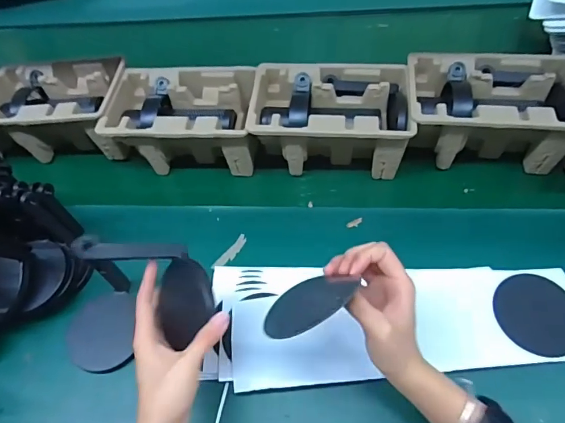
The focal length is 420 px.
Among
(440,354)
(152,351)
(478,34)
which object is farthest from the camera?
(478,34)

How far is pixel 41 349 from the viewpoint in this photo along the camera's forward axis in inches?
20.25

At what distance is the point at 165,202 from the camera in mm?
714

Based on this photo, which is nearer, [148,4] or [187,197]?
[187,197]

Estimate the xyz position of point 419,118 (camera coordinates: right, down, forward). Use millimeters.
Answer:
(179, -122, 548)

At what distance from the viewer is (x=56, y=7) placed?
1.071 m

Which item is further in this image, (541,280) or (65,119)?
(65,119)

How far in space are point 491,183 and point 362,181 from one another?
0.201m

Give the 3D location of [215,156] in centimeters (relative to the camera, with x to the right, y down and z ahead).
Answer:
(-10.9, -8.9, 67.5)

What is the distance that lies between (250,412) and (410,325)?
0.207 metres

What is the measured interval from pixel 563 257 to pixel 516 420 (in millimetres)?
209

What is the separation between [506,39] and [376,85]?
399mm

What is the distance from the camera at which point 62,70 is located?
698 mm

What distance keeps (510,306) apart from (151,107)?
53.8 cm

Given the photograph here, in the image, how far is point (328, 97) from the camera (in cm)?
60.9

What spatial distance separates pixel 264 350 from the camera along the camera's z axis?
1.574 ft

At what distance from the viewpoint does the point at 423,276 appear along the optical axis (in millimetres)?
607

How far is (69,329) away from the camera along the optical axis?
521mm

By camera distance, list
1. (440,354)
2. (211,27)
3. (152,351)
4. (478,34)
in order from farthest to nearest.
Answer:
(211,27) > (478,34) > (440,354) > (152,351)

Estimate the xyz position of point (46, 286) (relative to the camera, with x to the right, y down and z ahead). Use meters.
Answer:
(-0.300, 0.095, 0.527)

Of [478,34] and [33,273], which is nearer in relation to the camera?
[33,273]

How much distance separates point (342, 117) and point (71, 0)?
2.968 ft

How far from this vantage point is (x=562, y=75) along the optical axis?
0.578m
